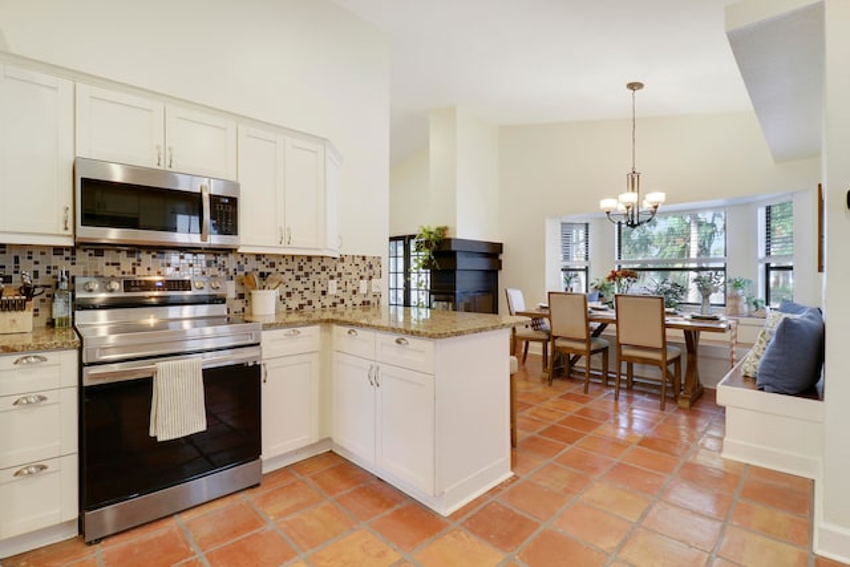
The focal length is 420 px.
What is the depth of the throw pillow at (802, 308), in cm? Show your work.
Edges: (779, 305), (822, 315)
True size ≈ 38.2 cm
Size in the image = sqrt((822 - 779)^2 + (315 - 305)^2) = 44 px
Depth = focal length * true size / size in the image = 420 * 38.2 / 44 = 364.6 cm
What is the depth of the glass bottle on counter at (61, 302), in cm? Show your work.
Edges: (61, 268), (61, 328)
True size ≈ 31.1 cm
Size in the image = 328 - 268 = 60 px
Depth = focal length * true size / size in the image = 420 * 31.1 / 60 = 217.7 cm
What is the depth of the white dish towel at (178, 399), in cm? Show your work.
Edges: (178, 359), (177, 438)
True size ≈ 38.4 cm
Size in the image = sqrt((178 - 177)^2 + (438 - 359)^2) = 79 px
Depth = focal length * true size / size in the image = 420 * 38.4 / 79 = 204.2 cm
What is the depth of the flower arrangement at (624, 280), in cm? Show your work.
Edges: (606, 278), (639, 278)
True size ≈ 38.3 cm
Size in the image = 639 - 606 = 33 px
Depth = focal length * true size / size in the image = 420 * 38.3 / 33 = 487.5 cm
